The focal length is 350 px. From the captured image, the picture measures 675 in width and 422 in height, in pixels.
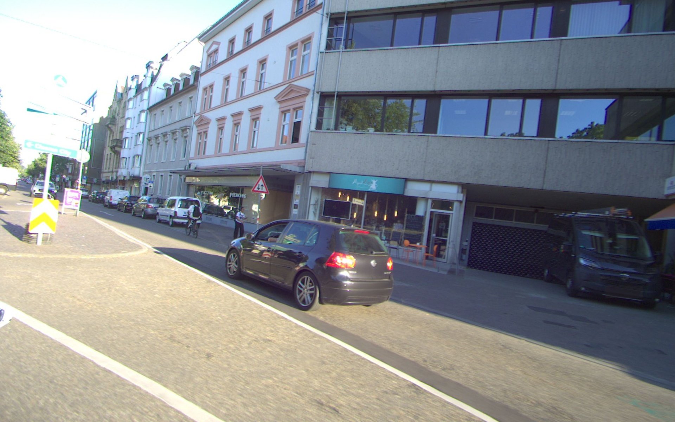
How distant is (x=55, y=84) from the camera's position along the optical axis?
25.6ft

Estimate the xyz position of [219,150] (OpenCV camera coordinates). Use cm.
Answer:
(-951, -538, 2761)

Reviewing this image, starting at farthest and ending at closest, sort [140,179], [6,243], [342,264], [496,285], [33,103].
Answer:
1. [140,179]
2. [496,285]
3. [6,243]
4. [33,103]
5. [342,264]

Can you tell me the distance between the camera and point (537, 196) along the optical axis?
592 inches

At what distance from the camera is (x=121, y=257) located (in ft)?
27.0

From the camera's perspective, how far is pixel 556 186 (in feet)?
45.1

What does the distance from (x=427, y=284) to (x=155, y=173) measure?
37.4 metres

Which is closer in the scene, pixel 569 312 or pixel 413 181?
pixel 569 312

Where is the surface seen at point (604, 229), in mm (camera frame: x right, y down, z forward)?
(8074, 264, 10568)

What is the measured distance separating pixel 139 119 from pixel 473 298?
1950 inches

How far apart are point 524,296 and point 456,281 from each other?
2.03 m

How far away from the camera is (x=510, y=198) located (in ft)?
52.7

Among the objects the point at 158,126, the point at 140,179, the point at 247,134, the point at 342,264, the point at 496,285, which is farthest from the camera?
the point at 140,179

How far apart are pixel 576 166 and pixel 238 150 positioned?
65.1ft

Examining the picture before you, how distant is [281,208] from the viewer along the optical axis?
2230 cm

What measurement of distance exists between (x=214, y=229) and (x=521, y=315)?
63.3 feet

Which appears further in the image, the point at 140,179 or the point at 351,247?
the point at 140,179

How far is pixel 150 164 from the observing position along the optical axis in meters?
40.6

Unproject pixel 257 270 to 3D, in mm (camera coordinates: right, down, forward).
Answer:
(-1588, 929, 6713)

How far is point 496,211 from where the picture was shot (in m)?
17.3

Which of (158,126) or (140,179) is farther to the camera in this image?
(140,179)

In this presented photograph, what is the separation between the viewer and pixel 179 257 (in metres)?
9.67

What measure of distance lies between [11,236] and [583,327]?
1370cm
